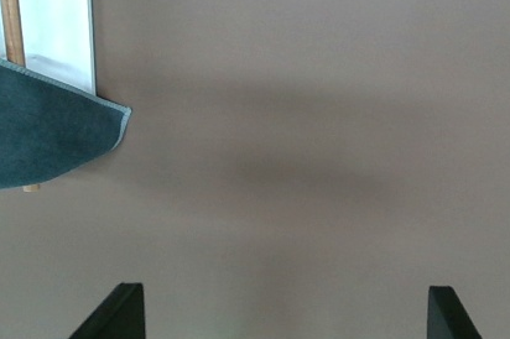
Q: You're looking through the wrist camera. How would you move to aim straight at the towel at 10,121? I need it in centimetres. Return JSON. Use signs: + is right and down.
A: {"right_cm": -27.9, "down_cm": -2.9}
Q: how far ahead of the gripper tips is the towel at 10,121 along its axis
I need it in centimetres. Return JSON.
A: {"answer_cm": 28.4}
